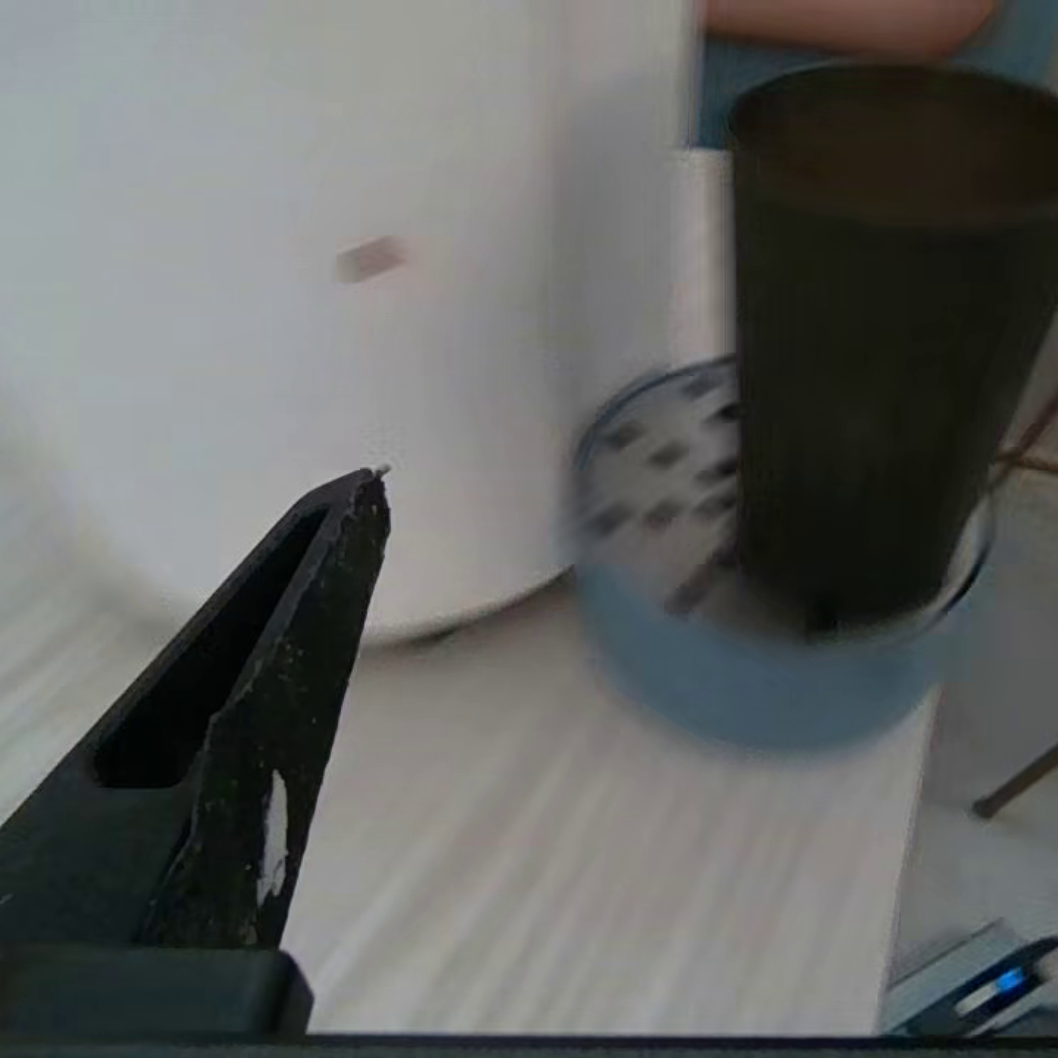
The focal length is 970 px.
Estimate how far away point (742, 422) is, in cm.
23.8
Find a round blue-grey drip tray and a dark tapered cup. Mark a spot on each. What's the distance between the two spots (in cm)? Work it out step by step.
Round blue-grey drip tray: at (716, 691), depth ≈ 27.3 cm
Dark tapered cup: at (898, 338), depth ≈ 19.2 cm
Difference in the image plane ≈ 8.8 cm
Depth difference = 27.3 - 19.2 = 8.1 cm
Straight-line distance = √(difference in the image plane² + depth difference²) = √(8.8² + 8.1²) = 12.0 cm
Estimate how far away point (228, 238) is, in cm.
20.3
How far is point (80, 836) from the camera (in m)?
0.074
